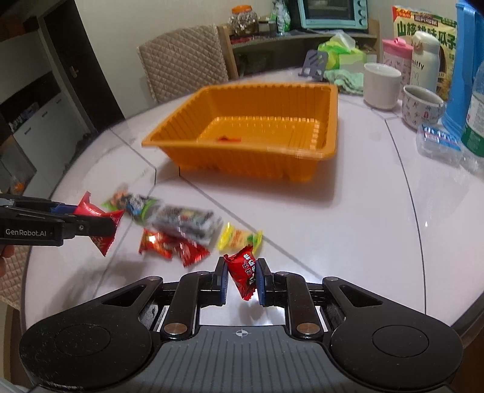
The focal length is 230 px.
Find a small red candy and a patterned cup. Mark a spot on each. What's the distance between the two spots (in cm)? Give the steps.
Small red candy: pixel (241, 264), depth ≈ 13.4 cm
Patterned cup: pixel (422, 107), depth ≈ 26.9 cm
Difference across the image ≈ 37.9 cm
Depth difference = 26.9 - 13.4 = 13.5 cm
Total distance = √(difference across the image² + depth difference²) = √(37.9² + 13.5²) = 40.2 cm
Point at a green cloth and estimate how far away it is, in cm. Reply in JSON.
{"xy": [348, 82], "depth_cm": 42.4}
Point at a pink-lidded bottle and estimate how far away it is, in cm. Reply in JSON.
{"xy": [397, 52], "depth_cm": 32.2}
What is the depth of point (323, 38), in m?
0.940
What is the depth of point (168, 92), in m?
1.071
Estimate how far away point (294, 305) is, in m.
0.070
